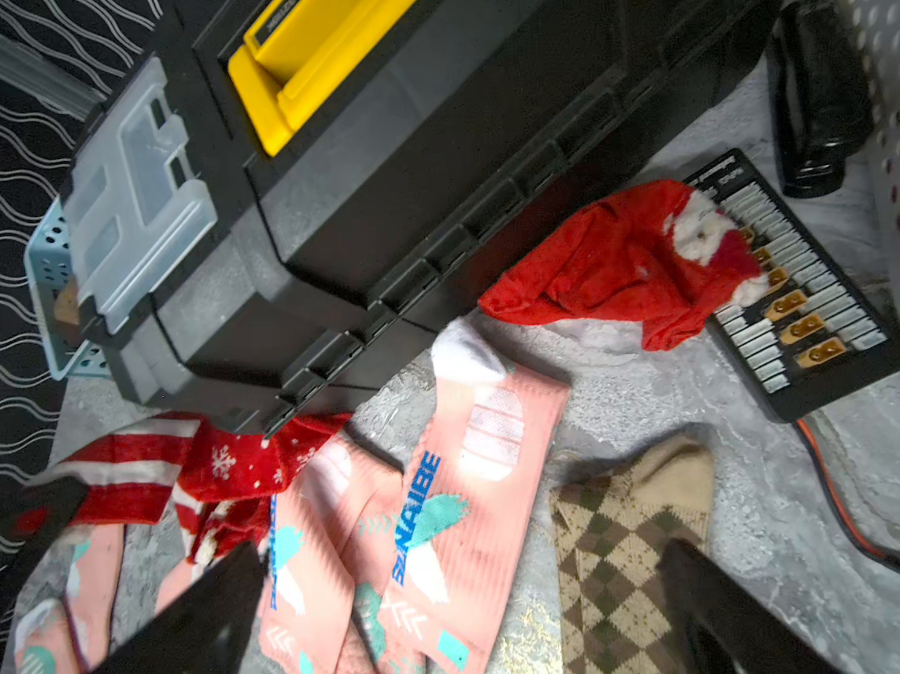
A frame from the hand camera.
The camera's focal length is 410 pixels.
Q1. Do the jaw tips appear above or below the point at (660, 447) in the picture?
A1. Below

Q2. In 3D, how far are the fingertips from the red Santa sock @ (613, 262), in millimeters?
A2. ~194 millimeters

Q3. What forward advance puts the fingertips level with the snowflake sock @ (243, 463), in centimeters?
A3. ~16.9 centimeters

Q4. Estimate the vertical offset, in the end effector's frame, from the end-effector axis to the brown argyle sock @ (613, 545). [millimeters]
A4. 125 millimeters down

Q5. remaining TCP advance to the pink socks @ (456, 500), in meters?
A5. ~0.141 meters

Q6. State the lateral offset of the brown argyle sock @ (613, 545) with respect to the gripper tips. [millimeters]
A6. 86 millimeters right

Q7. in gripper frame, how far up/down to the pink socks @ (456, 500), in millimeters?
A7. 133 millimeters down

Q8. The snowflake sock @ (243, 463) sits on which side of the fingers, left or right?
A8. Left

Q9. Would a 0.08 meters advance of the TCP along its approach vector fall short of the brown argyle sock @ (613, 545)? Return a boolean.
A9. True

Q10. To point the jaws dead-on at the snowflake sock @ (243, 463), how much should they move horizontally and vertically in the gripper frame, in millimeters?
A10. 171 millimeters left, then 129 millimeters down

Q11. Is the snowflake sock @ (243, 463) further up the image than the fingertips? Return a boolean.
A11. True

